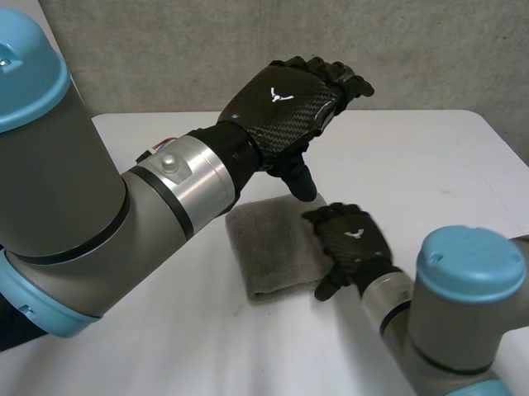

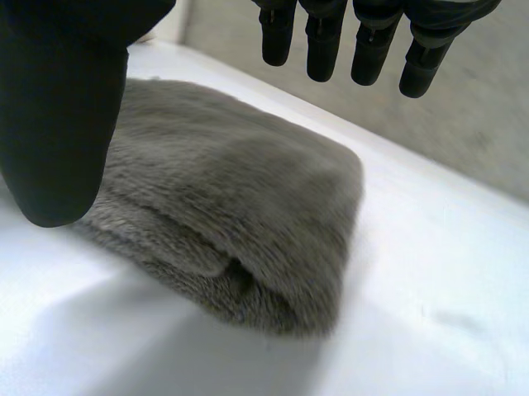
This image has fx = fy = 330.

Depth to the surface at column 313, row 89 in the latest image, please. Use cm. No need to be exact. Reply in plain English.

The surface at column 313, row 89 in the latest image appears at a camera distance of 71 centimetres.

